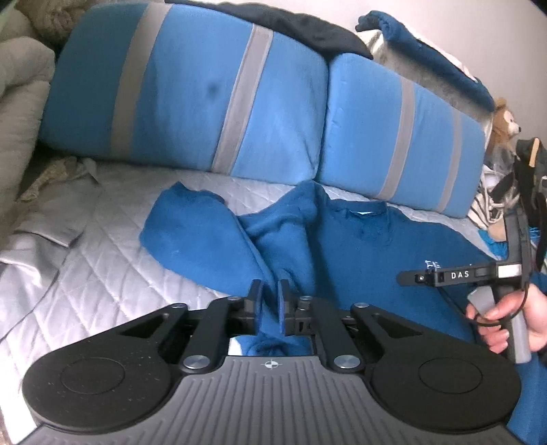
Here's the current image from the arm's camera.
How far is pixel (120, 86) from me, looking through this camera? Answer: Pixel (120, 86) sits 318 millimeters from the camera.
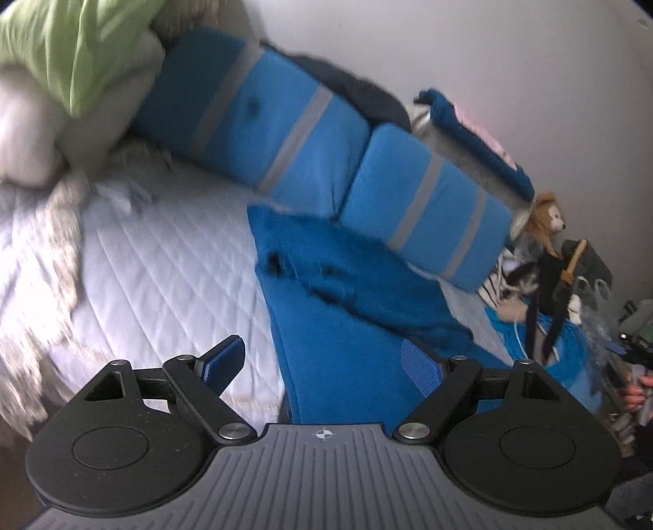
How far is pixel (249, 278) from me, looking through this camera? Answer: Pixel (249, 278) sits 439 millimeters from the camera.
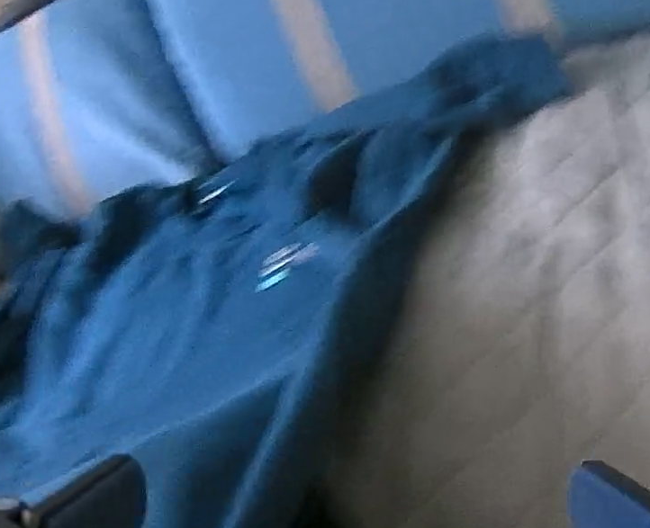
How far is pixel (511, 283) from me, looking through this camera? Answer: Pixel (511, 283) sits 394 millimeters from the camera.
